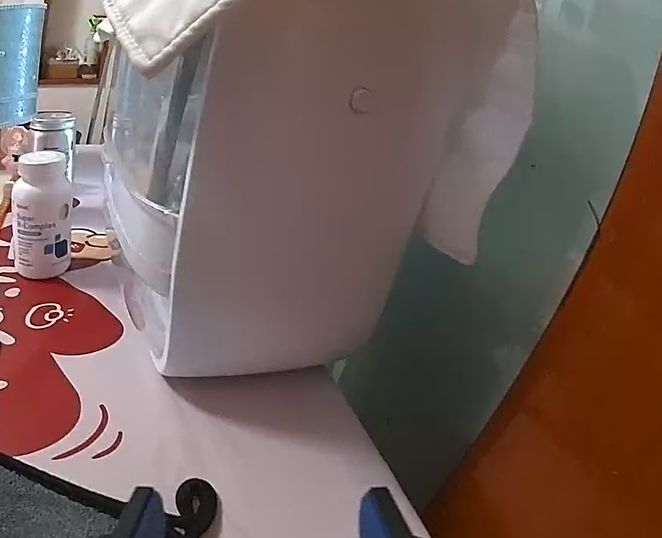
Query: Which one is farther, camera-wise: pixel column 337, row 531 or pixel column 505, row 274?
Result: pixel column 505, row 274
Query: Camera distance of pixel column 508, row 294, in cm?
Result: around 26.1 cm
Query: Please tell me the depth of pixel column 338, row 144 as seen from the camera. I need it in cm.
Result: around 22.5 cm
